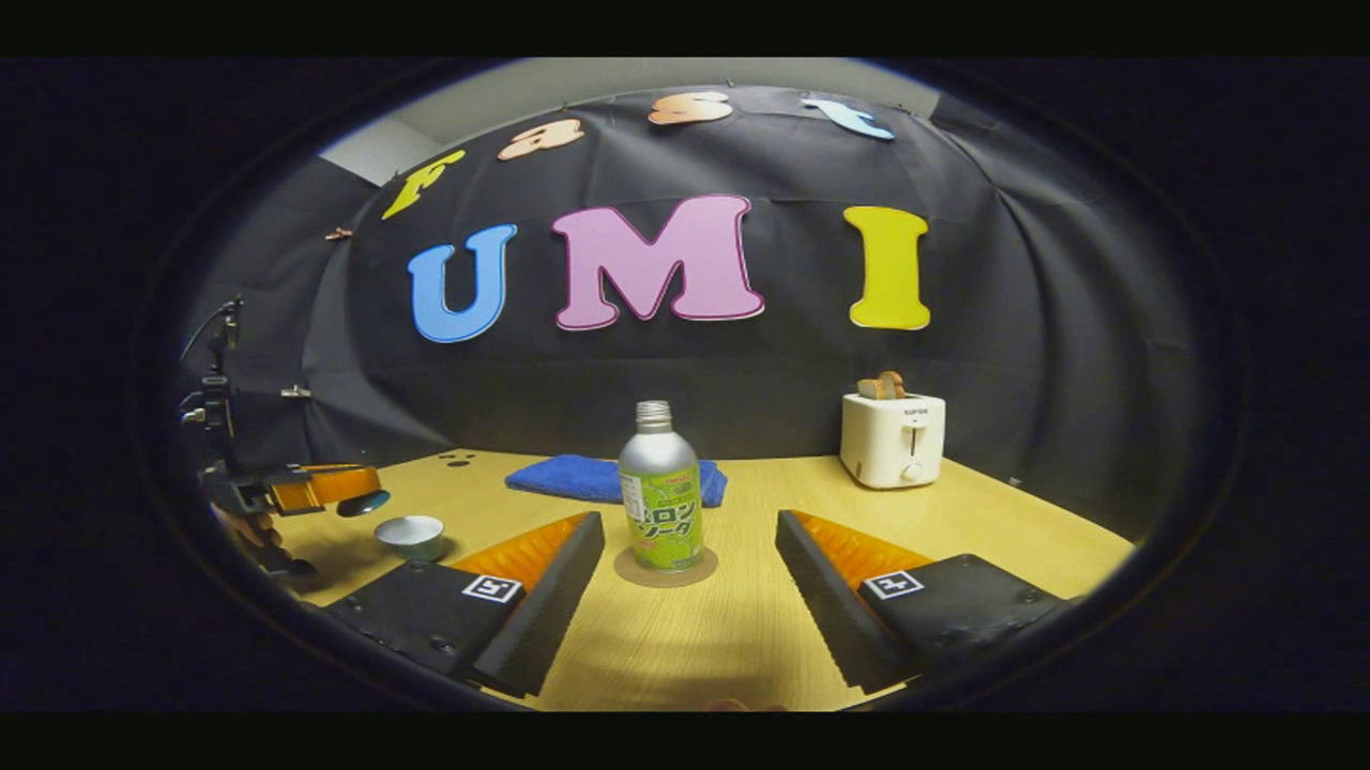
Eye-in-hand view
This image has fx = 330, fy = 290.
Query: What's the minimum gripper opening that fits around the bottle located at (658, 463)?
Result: 5.9cm.
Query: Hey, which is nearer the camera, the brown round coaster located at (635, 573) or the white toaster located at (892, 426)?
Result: The brown round coaster.
